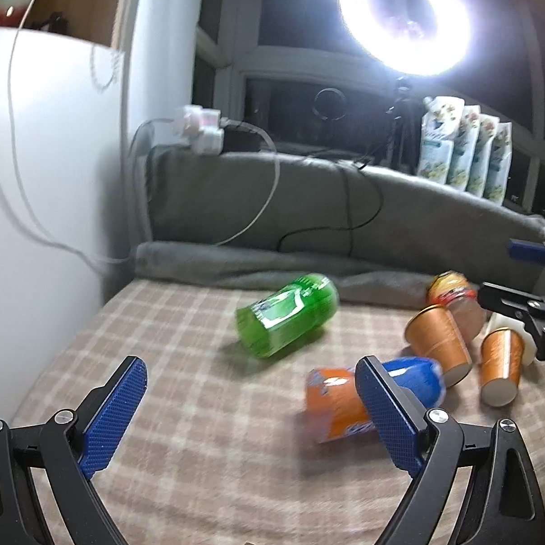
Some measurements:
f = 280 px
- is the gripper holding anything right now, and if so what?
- nothing, the jaws are open
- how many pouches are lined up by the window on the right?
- there are four pouches.
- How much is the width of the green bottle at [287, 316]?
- 5.8 cm
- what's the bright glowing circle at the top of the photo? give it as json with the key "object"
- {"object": "ring light"}
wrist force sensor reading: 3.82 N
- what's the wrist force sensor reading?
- 3.82 N
